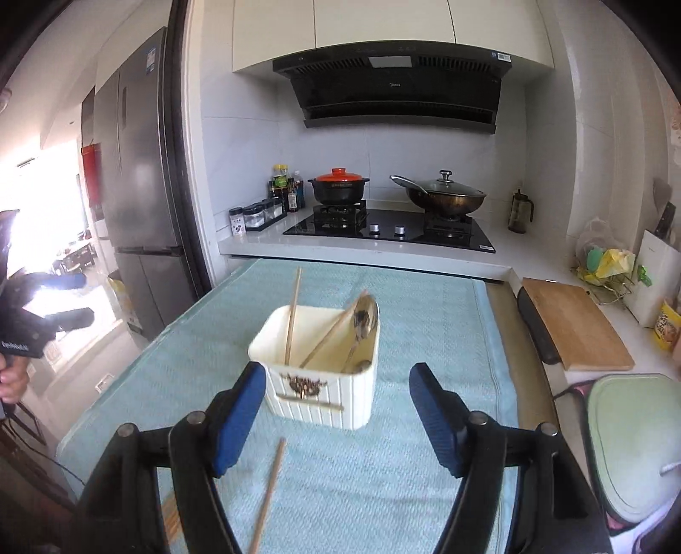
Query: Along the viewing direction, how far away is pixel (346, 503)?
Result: about 9.8 inches
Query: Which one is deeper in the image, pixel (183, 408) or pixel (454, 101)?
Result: pixel (454, 101)
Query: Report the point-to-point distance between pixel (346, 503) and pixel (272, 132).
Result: about 56.8 inches
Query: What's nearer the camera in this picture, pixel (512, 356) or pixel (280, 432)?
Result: pixel (280, 432)
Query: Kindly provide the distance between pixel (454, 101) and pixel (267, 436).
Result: about 48.5 inches
